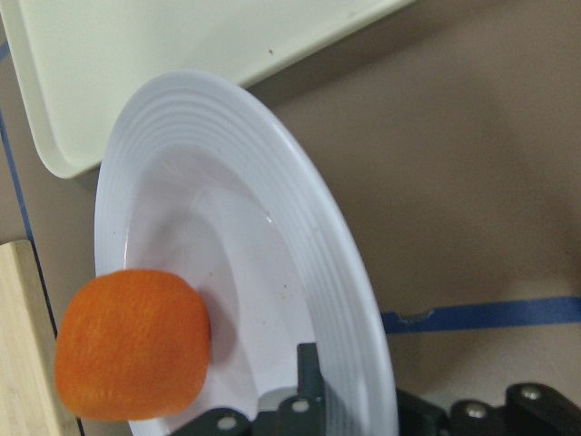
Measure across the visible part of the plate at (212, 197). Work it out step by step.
Real size ≈ 11.7 cm
Opposite edges: (189, 71), (262, 403)
Size in the image = √((262 - 189)² + (403 - 71)²) = 340 px
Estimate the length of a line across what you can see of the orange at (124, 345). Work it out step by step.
Real size ≈ 6.7 cm
Opposite edges: (56, 345), (209, 345)
Size in the image = 209 - 56 = 153 px
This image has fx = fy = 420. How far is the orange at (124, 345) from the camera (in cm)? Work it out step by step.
Distance = focal length · real size / size in the image = 420 · 6.7 / 153 = 18.4 cm
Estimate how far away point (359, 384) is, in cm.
11.2
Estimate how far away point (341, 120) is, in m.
0.183
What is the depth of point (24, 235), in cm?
34.6
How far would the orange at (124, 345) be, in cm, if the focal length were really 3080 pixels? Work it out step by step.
Distance = focal length · real size / size in the image = 3080 · 6.7 / 153 = 134.9 cm
